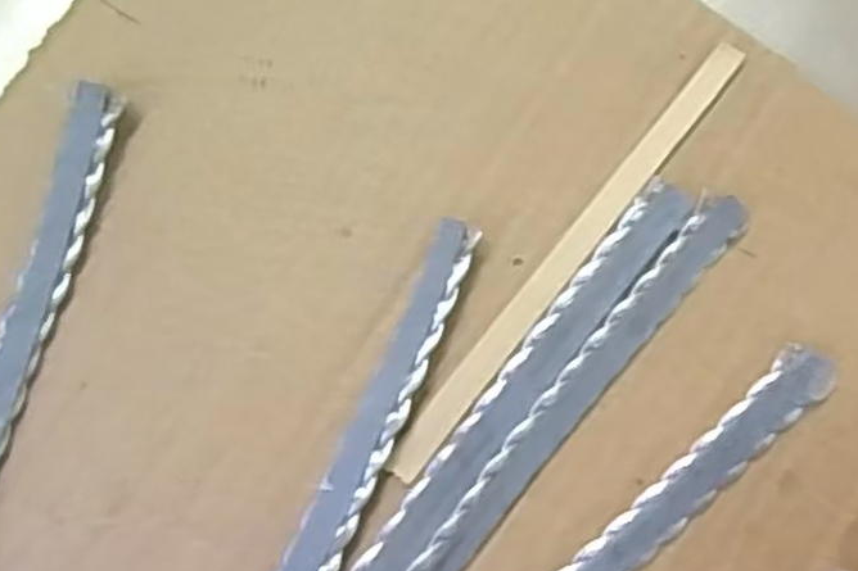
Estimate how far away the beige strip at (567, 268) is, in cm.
23.1
